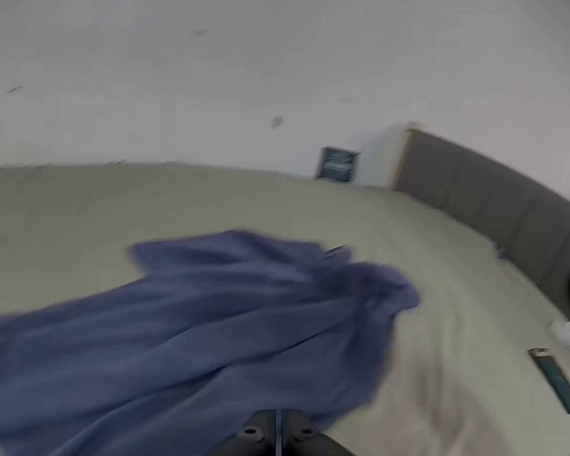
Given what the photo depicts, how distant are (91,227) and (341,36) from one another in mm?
1122

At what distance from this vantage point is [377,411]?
0.27m

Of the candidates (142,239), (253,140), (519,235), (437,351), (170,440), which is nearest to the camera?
(170,440)

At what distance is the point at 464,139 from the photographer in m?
1.48

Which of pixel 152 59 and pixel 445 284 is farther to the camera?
pixel 152 59

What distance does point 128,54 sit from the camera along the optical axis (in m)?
0.83

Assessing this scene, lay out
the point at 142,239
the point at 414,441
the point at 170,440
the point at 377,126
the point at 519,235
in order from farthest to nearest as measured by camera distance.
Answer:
the point at 377,126
the point at 519,235
the point at 142,239
the point at 414,441
the point at 170,440

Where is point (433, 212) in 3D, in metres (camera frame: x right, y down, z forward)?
(0.558, -0.075, 1.044)

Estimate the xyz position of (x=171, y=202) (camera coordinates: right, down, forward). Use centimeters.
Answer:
(-25.3, -6.3, 63.7)

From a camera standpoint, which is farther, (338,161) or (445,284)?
(338,161)

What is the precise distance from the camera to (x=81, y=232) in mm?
446

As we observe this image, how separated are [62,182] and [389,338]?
828mm

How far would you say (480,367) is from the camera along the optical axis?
0.37 m

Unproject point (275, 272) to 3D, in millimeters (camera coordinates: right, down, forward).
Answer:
(-14, 66, 440)

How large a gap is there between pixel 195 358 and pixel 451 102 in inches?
65.15

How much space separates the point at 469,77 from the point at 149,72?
151.8 cm

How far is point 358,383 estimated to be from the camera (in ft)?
0.96

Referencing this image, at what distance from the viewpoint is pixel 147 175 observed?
797mm

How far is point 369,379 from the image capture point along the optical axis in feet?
0.99

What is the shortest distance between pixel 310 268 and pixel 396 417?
26.7 cm

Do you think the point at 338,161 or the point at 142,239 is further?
the point at 338,161

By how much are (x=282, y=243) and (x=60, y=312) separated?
376 millimetres

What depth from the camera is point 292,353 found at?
30.6cm
